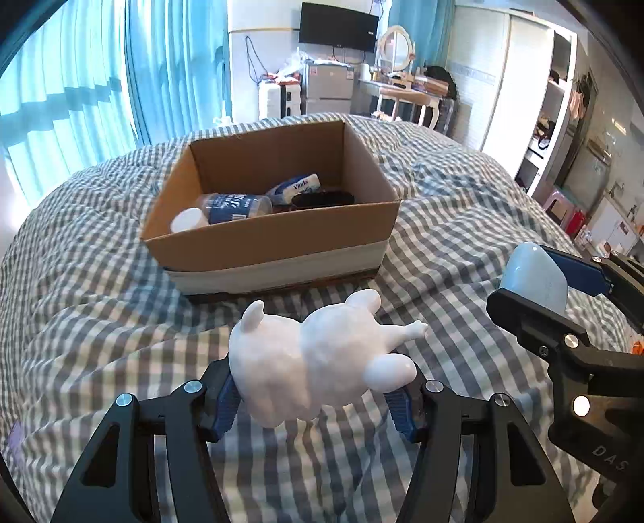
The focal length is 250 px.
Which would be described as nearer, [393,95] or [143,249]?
[143,249]

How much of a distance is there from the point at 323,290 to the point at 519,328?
20.5cm

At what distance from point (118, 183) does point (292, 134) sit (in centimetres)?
38.6

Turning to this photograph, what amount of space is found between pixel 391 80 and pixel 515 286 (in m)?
2.460

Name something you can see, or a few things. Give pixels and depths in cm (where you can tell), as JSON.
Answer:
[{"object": "box", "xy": [277, 244], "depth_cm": 19.5}, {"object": "bed", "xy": [80, 322]}, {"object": "bottle", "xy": [238, 206], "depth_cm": 25.3}, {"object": "tissue pack", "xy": [296, 186], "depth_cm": 28.2}, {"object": "white figurine", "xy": [313, 363], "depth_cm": 8.3}]

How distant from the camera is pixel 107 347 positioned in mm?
141

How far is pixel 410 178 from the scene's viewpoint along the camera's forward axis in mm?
399

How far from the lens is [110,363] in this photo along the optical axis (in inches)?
5.17

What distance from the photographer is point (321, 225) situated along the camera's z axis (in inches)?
7.45

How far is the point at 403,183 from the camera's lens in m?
0.372

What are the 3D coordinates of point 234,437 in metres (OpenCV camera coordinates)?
(-0.053, 0.110, 0.137)

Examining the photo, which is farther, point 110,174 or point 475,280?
point 110,174

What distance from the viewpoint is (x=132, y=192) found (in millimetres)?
335

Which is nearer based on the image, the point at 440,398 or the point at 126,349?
the point at 440,398

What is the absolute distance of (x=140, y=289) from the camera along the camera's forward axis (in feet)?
0.741

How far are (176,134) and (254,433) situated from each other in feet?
8.103

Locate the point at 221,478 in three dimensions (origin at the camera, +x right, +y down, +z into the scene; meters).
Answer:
(-0.058, 0.130, 0.111)

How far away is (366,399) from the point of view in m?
0.192
